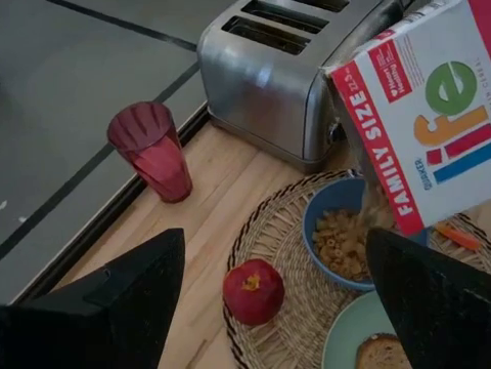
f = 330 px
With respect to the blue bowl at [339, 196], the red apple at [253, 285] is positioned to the left in the frame.
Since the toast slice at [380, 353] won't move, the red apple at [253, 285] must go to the right in the image to meet it.
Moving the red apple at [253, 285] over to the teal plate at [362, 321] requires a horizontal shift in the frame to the right.
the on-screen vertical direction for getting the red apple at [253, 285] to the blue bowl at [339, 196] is up
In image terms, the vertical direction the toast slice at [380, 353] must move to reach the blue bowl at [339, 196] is up.
